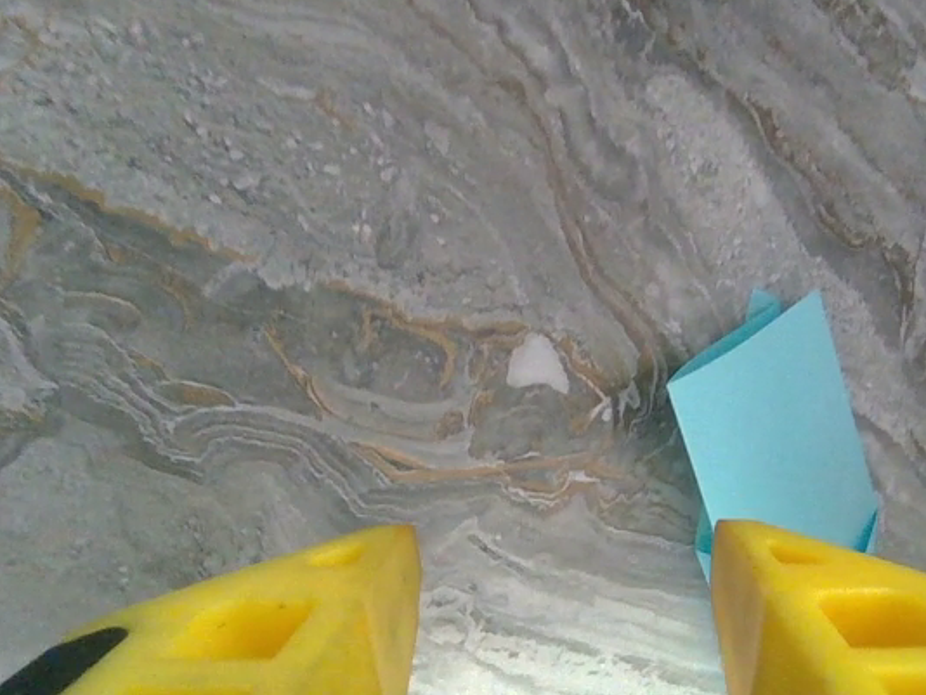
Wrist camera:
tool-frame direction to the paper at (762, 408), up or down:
Down.
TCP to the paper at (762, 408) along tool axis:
13.1 centimetres.
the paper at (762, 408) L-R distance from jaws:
7.0 centimetres to the right.
